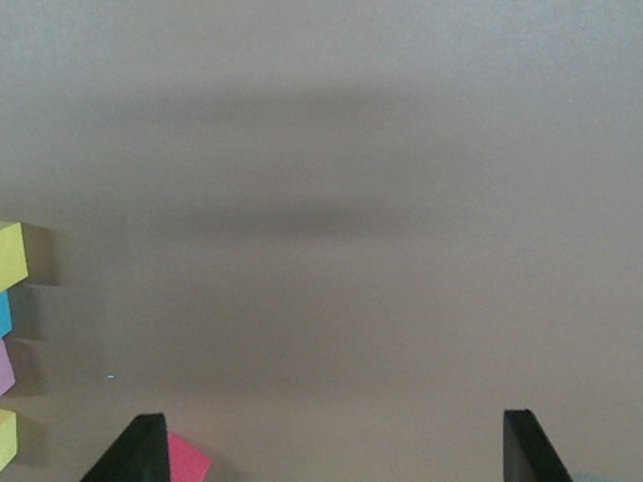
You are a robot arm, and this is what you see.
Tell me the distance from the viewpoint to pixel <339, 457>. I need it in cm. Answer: 63.4 centimeters.
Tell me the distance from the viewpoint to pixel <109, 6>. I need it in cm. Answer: 51.3 centimeters.
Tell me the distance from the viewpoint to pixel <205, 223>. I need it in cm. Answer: 56.6 centimeters.
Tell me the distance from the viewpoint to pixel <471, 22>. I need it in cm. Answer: 46.4 centimeters.
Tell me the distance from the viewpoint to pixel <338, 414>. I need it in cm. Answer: 61.5 centimeters.
